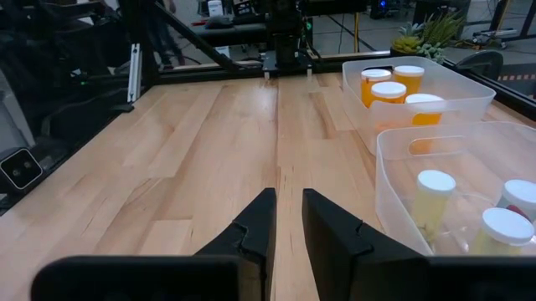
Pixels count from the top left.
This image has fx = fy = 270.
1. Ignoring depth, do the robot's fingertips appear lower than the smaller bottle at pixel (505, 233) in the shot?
no
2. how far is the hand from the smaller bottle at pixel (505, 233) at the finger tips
153 millimetres
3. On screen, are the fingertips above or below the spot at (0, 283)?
above
